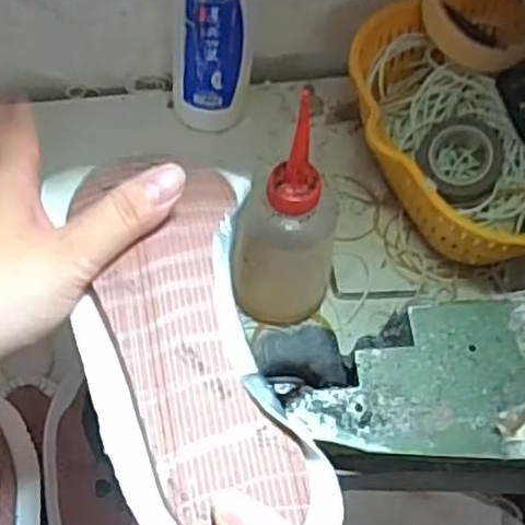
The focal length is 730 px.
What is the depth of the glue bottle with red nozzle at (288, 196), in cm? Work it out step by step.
Edge pixels: (306, 87), (282, 326)
Actual size ~ 14.5 cm
Size in the image = sqrt((306 - 282)**2 + (326 - 87)**2) = 240 px
Distance = focal length * actual size / size in the image = 730 * 14.5 / 240 = 44.1 cm
